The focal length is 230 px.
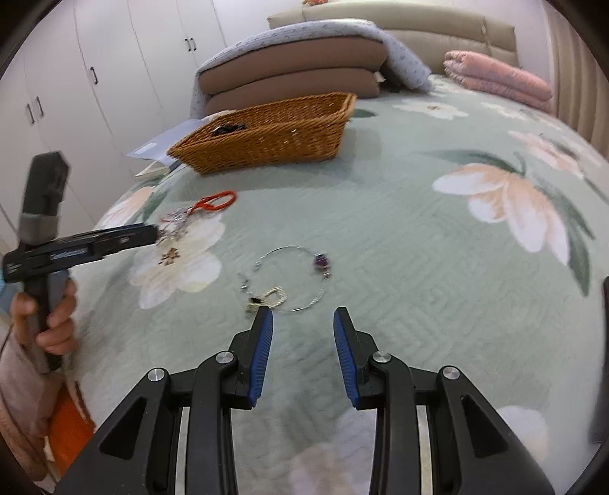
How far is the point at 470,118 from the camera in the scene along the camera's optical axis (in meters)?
0.36

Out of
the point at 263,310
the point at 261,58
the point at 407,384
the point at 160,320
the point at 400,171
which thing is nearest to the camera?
the point at 407,384

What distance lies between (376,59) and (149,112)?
126.5 cm

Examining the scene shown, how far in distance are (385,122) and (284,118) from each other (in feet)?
0.62

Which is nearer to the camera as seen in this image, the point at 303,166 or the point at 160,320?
the point at 160,320

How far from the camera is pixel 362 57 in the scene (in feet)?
1.60

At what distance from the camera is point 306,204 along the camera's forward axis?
0.23m

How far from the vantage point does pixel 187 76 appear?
1.15 meters

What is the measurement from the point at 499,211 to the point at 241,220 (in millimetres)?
262

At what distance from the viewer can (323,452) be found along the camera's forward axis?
0.285ft

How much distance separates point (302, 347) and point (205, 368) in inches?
2.90

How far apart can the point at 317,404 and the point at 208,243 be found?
17.6 cm

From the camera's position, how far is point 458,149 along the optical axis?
258mm

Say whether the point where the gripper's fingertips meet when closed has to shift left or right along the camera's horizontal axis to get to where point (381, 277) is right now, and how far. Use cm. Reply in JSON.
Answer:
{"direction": "right", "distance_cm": 5.2}

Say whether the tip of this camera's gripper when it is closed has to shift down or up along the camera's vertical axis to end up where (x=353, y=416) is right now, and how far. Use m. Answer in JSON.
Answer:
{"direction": "down", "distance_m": 0.048}

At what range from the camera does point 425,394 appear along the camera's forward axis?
63mm

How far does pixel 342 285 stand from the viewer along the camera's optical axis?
154 millimetres

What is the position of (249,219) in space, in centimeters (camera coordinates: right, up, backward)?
(-5.3, 3.4, -22.8)

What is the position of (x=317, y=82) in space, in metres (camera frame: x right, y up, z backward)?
(0.043, 0.506, -0.556)

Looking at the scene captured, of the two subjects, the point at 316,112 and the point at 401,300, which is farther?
the point at 316,112

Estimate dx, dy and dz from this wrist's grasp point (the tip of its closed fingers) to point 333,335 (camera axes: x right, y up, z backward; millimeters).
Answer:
(17, -12, -3)

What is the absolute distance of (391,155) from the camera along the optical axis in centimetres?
26.7

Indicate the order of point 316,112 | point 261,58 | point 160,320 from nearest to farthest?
1. point 160,320
2. point 316,112
3. point 261,58

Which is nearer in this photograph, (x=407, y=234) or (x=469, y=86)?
(x=407, y=234)

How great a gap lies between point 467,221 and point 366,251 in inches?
3.98

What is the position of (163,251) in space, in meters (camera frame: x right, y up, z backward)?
(-0.156, 0.002, -0.227)

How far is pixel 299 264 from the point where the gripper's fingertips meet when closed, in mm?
54
